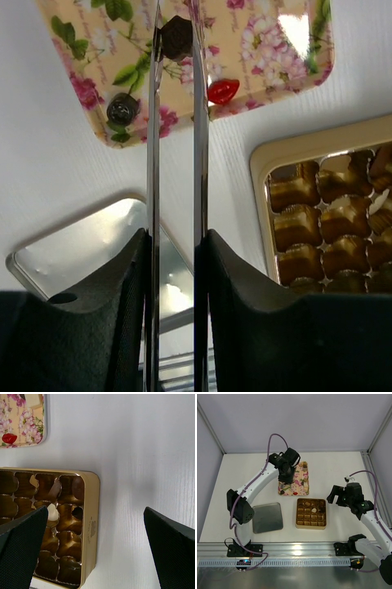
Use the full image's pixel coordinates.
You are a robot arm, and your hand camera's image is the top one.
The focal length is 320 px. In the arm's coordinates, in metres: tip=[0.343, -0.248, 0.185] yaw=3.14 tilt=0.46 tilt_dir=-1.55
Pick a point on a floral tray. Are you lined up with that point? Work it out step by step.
Floral tray: pixel (265, 77)
Where the gripper would land: (180, 144)
Offset right in the image ≈ 0.073 m
Offset up in the image ≈ 0.060 m
Image right, in the arm's axes = (cos(yaw), sin(yaw)) = (cos(3.14), sin(3.14)) = (-1.000, 0.002)
Image up, in the arm's axes = (-sin(yaw), cos(yaw)) = (-0.002, -1.000)
Move = offset right * image right + offset up * image up = 0.073 * (-1.000, 0.002) + 0.060 * (-0.002, -1.000) = (-0.073, -0.060) m
Target = tip + move = (0.343, -0.248) + (-0.073, -0.060) = (0.270, -0.308) m
Distance to move = sqrt((-0.073)^2 + (-0.060)^2) = 0.094 m
Lined up (within 0.02 m)? 0.094 >= 0.02, so no
